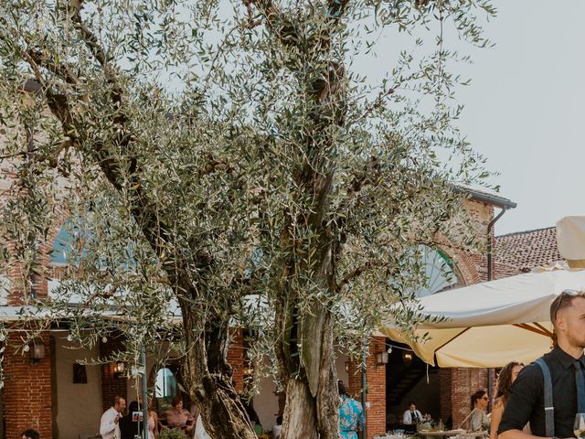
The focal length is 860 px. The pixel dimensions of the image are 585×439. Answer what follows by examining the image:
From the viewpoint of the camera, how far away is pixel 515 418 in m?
3.21

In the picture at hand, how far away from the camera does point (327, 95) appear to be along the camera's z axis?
470cm

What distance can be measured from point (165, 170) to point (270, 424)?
1723cm

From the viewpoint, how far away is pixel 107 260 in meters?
5.30

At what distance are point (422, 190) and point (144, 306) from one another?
181cm

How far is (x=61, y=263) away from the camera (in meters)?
14.2

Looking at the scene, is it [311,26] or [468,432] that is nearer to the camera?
[311,26]

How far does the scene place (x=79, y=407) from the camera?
1905cm

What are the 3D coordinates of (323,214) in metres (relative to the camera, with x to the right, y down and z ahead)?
(0.16, -0.03, 4.50)

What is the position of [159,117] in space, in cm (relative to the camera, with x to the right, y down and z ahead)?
(-75, -58, 486)

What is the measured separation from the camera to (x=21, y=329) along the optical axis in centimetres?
533

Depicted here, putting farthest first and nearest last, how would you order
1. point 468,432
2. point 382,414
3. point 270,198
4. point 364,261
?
point 382,414, point 468,432, point 364,261, point 270,198

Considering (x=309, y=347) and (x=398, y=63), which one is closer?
(x=309, y=347)

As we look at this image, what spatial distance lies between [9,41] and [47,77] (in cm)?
34

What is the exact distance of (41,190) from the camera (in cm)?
518

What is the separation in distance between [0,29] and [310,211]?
1850 millimetres

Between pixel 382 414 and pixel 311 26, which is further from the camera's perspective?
pixel 382 414

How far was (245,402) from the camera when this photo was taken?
18.7 feet

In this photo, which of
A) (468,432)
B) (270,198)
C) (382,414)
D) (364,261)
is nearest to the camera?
(270,198)

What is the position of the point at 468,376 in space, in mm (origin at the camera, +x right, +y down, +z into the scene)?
(4986, 4442, 24391)

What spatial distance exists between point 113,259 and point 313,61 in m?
1.73

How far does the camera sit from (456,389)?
24375 mm

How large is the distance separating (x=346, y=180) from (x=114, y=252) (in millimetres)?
1527
